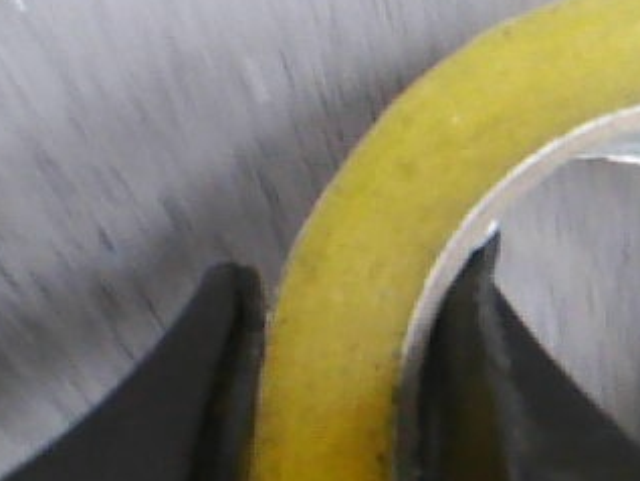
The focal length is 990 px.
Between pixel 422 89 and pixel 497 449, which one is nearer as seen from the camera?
pixel 497 449

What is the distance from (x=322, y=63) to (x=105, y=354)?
0.255 feet

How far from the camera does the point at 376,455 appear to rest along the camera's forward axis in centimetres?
11.2

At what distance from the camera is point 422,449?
0.375 feet

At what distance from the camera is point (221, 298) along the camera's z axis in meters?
0.114

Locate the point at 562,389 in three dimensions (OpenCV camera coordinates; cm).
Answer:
(2.3, 1.4, 9.6)

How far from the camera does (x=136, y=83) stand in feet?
0.708

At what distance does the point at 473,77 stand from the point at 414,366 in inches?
1.32

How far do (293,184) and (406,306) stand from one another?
11.1 cm

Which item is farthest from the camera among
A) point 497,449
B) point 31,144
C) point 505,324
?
point 31,144

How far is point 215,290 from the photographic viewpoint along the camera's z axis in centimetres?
11.7

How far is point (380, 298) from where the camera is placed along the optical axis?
0.112 metres

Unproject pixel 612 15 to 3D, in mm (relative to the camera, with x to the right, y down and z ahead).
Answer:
(34, -26, 113)

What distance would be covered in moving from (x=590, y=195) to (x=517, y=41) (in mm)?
104

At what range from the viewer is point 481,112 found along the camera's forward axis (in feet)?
0.367

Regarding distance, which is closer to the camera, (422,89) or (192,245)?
(422,89)

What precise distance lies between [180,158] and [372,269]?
0.374ft

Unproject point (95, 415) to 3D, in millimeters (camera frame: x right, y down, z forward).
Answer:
(-19, 15, 88)

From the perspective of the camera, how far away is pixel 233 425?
99 mm

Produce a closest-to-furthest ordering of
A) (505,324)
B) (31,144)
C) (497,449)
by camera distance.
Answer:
(497,449)
(505,324)
(31,144)

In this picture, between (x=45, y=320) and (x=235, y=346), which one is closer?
(x=235, y=346)

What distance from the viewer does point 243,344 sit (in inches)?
4.23

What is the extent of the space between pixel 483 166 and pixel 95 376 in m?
0.127
